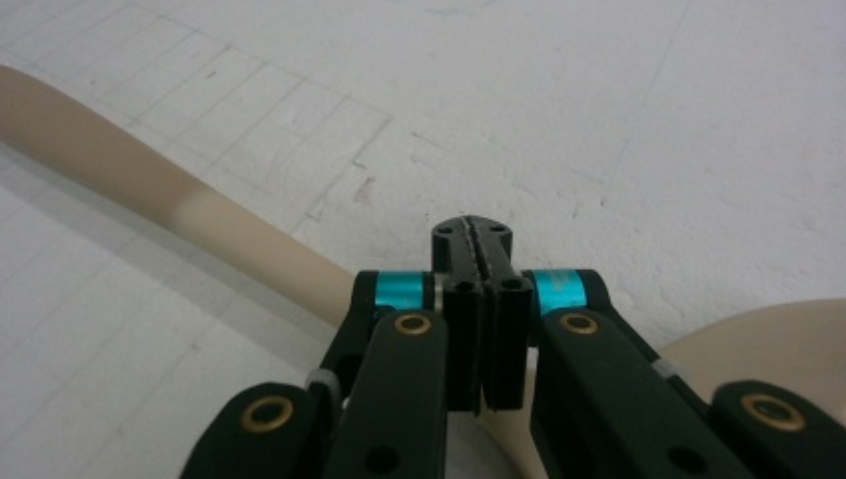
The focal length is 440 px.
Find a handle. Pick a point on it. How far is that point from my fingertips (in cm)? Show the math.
Where the fingertips would meet: at (457, 264), depth ≈ 11.2 cm
Handle: at (120, 158), depth ≈ 13.4 cm
Ahead = object depth − fingertip depth = 13.4 − 11.2 = 2.2 cm
Right of the fingertips ≈ -10.3 cm
Down from the fingertips ≈ -3.1 cm
Straight-line distance = √(ahead² + right² + down²) = √(2.2² + (-10.3)² + (-3.1)²) = 11.0 cm
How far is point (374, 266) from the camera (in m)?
0.125
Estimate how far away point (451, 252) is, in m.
0.085
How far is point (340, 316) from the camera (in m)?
0.110
